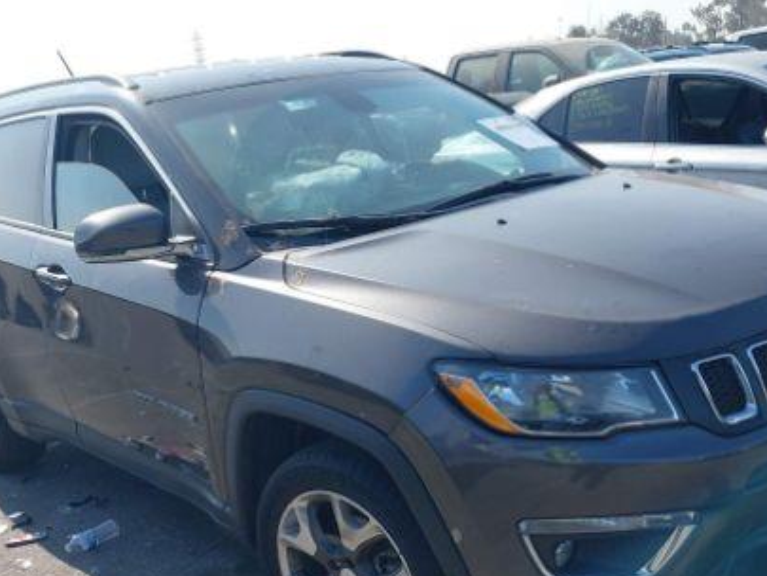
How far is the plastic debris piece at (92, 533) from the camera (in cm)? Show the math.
Edge pixels: (66, 549), (119, 526)
Physical size ≈ 25.9 cm
Size in the image = √((119 - 66)² + (549 - 526)²) = 58 px
Focal length ≈ 1040 px
Distance from the camera = focal length · physical size / size in the image = 1040 · 25.9 / 58 = 464.4 cm
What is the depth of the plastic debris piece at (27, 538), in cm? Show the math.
Edge pixels: (4, 543), (46, 534)
Physical size ≈ 19.8 cm
Size in the image = √((46 - 4)² + (543 - 534)²) = 43 px
Distance from the camera = focal length · physical size / size in the image = 1040 · 19.8 / 43 = 478.9 cm
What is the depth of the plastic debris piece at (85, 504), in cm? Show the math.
Edge pixels: (64, 509), (106, 498)
Physical size ≈ 21.3 cm
Size in the image = √((106 - 64)² + (509 - 498)²) = 43 px
Distance from the camera = focal length · physical size / size in the image = 1040 · 21.3 / 43 = 515.2 cm
